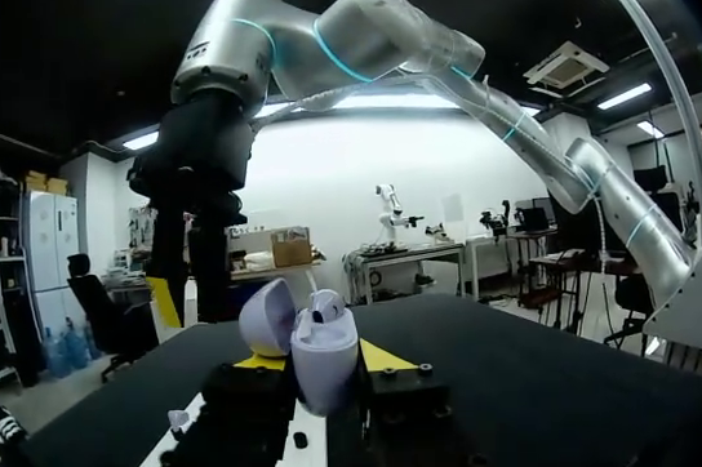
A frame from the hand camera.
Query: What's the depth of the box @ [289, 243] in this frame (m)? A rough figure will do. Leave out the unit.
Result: 2.44
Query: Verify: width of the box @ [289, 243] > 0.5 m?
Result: No
